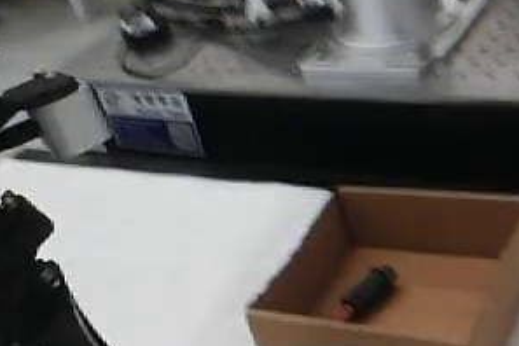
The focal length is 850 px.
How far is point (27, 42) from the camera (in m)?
3.048
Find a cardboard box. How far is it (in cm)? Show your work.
Pixel: (463, 252)
Edge pixels: (288, 264), (518, 307)
Apparent span = √((518 - 288)² + (307 - 264)²) = 234 px
Actual span ≈ 15.7 cm
Depth = focal length × actual span / apparent span = 850 × 15.7 / 234 = 57.0 cm
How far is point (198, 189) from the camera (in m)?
0.772
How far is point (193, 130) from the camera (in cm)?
84.8
